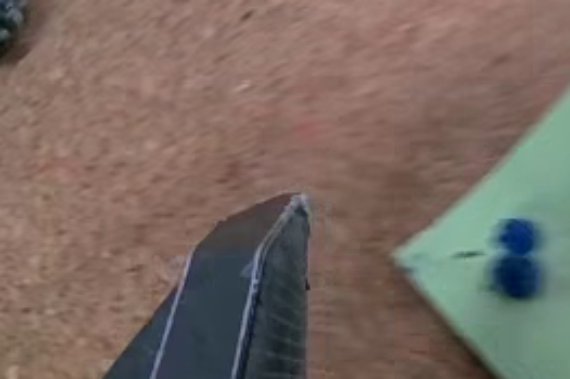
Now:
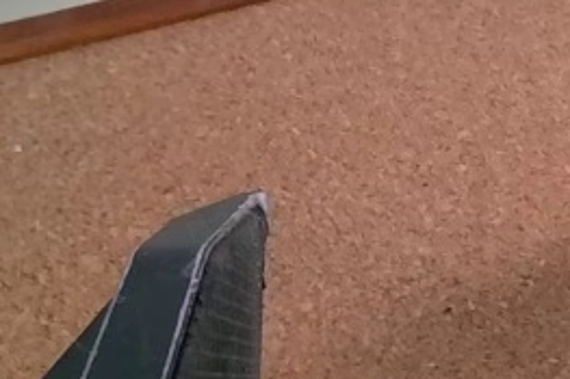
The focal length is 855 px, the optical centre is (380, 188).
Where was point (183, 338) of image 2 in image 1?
on the gripper
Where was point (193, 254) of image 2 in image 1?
on the gripper
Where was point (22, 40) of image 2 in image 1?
out of view
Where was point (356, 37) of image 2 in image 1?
out of view
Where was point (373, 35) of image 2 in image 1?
out of view
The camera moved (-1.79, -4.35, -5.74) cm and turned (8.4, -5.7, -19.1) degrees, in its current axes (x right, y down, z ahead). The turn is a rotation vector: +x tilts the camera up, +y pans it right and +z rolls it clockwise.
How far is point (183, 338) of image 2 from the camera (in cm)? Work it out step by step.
Match in image 1: it moves with the camera, so can't triangulate
Estimated depth ≈ 6.9 cm
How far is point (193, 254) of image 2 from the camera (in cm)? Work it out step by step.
Match in image 1: it moves with the camera, so can't triangulate
Estimated depth ≈ 7.8 cm
